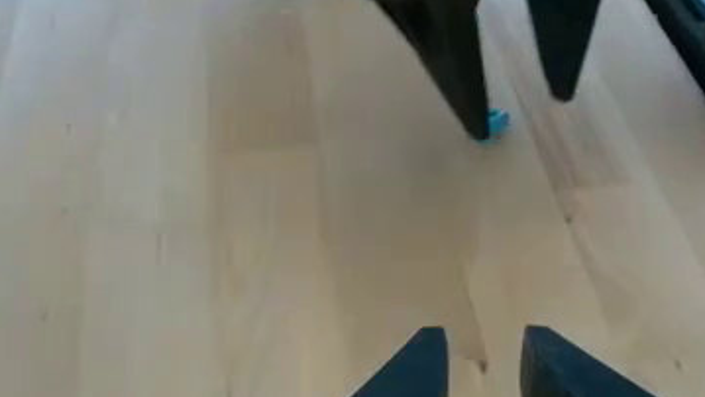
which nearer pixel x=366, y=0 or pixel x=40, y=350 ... Pixel x=40, y=350.
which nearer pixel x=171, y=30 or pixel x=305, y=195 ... Pixel x=305, y=195.
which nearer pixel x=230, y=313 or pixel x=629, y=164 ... Pixel x=230, y=313.
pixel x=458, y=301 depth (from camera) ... 236 mm.
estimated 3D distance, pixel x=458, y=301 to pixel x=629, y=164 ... 109 mm.
